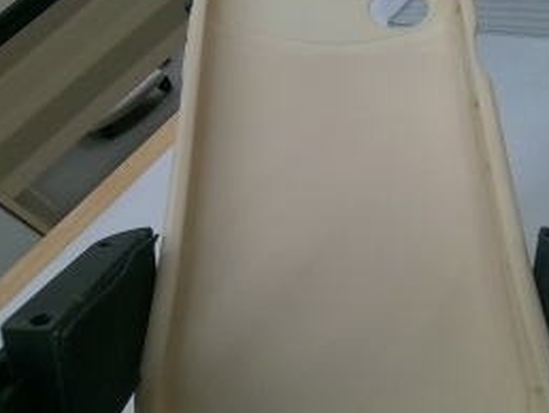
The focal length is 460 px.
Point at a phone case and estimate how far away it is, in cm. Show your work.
Position in the image: (343, 235)
Opposite edges: (164, 225), (520, 225)
Span in the image = 520 - 164 = 356 px
Real span: about 7.3 cm
Depth = focal length * real span / span in the image = 460 * 7.3 / 356 = 9.4 cm
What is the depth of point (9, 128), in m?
1.28
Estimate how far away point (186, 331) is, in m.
0.09
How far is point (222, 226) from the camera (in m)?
0.10
